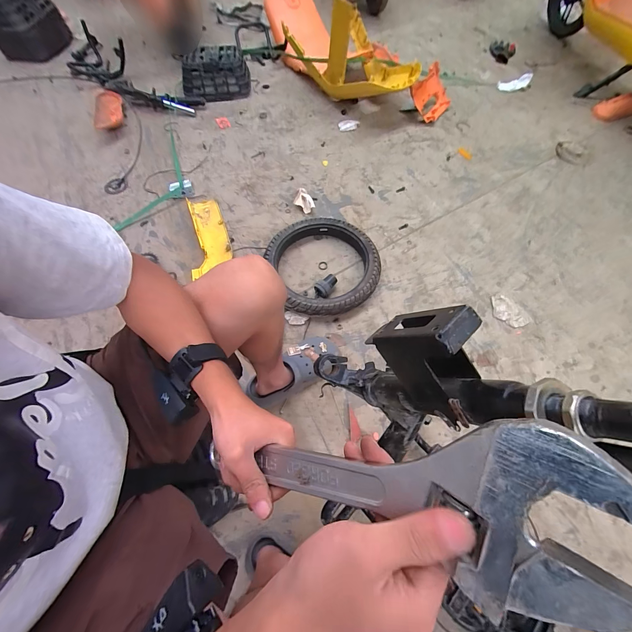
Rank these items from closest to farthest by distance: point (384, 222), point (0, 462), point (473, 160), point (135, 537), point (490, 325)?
point (0, 462), point (135, 537), point (490, 325), point (384, 222), point (473, 160)

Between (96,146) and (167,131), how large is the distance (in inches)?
10.99

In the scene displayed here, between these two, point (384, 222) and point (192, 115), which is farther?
point (192, 115)

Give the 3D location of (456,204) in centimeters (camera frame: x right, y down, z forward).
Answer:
(53.3, -42.4, 107.5)

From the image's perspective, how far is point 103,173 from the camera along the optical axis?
3.511 ft

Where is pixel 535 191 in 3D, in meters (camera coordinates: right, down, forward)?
(0.831, -0.473, 1.072)

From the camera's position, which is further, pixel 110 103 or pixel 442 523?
pixel 110 103

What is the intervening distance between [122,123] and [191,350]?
1.332 meters

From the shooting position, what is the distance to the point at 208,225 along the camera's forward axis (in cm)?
98.2

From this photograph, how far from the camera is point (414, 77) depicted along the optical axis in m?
1.129

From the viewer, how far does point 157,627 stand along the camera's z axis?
0.664ft

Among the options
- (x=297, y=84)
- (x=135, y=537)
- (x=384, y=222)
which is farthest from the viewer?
(x=297, y=84)

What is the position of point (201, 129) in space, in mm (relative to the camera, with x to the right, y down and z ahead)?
(-465, -756, 1150)

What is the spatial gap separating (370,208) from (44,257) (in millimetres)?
969

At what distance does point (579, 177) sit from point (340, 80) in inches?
39.52

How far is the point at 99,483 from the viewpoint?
12.18 inches

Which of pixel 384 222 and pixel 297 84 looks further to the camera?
pixel 297 84

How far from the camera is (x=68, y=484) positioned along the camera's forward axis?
0.270 metres

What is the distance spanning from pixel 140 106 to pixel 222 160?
0.459m

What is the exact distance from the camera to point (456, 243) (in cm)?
100.3

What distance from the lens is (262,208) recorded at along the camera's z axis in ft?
3.384

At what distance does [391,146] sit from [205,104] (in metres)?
0.800

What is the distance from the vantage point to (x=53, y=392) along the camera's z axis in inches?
10.29
